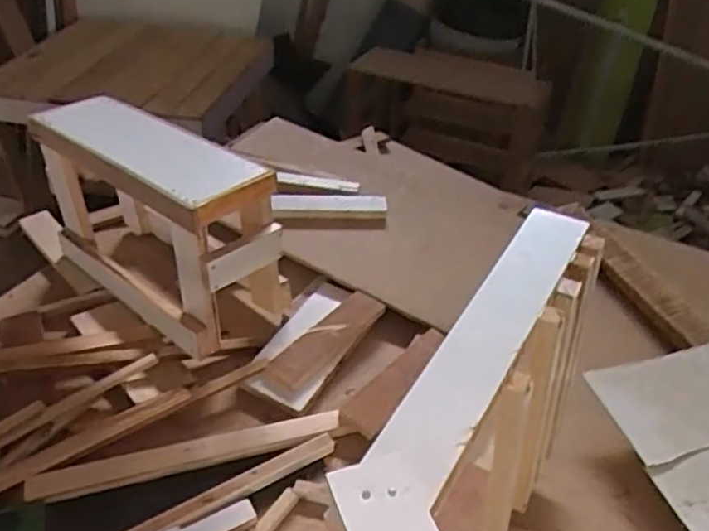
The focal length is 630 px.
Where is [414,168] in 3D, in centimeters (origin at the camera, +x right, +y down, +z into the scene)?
(10.7, -17.4, 113.5)

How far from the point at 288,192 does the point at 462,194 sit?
11.43 inches

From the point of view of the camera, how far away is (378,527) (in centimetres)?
34.7

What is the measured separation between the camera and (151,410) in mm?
749

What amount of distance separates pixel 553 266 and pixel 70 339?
25.05 inches

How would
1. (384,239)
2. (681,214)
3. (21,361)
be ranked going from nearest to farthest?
(21,361), (384,239), (681,214)

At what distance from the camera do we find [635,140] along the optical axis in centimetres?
243.3

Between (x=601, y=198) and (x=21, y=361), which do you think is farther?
(x=601, y=198)

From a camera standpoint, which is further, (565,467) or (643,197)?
(643,197)

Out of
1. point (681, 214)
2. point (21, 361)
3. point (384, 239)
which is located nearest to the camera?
point (21, 361)

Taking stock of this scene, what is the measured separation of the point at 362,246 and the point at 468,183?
22.1 cm

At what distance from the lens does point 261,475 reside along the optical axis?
711mm

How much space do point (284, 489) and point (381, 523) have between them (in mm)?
386

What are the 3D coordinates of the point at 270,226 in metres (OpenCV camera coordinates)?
(-0.105, -0.049, 0.792)

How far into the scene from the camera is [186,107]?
5.819 ft

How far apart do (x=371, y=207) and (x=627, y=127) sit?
176.7 centimetres

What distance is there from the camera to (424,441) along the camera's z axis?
1.288ft

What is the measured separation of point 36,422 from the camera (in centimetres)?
74.1

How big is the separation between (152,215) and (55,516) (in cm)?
50.7

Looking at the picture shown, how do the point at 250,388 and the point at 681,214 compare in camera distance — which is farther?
the point at 681,214

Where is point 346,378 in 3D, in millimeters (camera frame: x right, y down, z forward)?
(-11, 150, 843)

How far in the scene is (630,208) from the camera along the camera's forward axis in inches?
90.44

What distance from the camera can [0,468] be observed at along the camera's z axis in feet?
2.315
